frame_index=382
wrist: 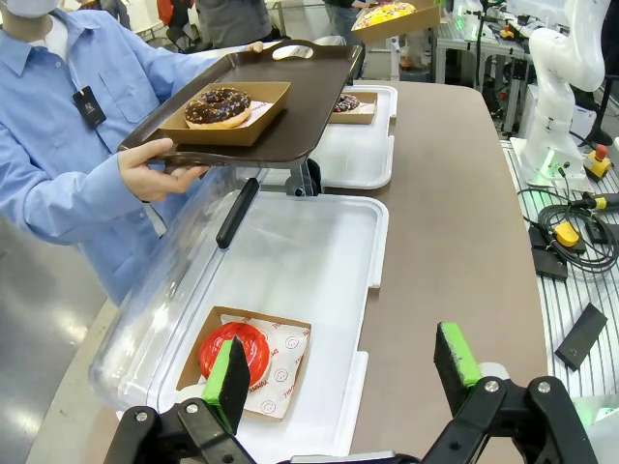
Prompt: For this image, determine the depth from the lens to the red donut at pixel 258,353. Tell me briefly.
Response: Around 0.414 m.

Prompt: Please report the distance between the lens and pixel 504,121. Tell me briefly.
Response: Estimated at 2.192 m.

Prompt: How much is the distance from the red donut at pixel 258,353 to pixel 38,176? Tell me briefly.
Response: Approximately 0.406 m.

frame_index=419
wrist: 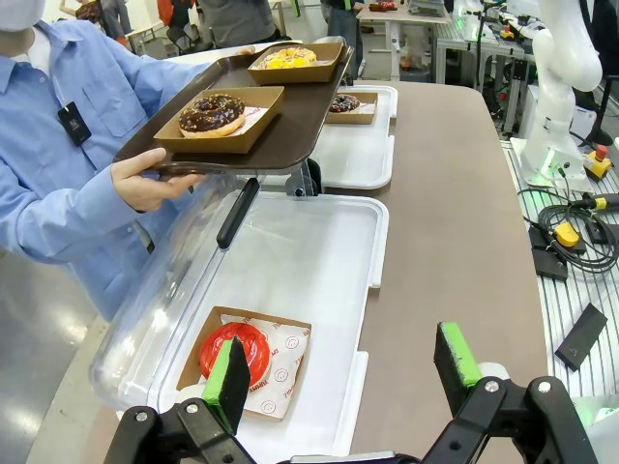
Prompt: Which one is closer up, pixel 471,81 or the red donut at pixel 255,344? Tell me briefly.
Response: The red donut at pixel 255,344 is nearer the lens.

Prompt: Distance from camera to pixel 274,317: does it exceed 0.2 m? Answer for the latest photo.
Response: yes

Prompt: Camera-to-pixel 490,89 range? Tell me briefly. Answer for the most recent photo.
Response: Close to 2.366 m.

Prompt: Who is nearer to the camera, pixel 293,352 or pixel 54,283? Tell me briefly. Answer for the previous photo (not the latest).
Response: Pretty sure it's pixel 293,352.

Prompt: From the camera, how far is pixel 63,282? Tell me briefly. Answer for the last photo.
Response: 1.738 m, roughly.

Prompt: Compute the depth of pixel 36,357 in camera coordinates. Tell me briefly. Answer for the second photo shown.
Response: Its depth is about 1.392 m.

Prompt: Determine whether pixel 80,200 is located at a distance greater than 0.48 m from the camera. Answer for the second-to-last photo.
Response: no

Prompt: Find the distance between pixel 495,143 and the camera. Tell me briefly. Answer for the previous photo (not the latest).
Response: 0.715 m from the camera.

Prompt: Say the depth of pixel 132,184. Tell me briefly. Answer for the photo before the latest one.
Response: About 0.380 m.

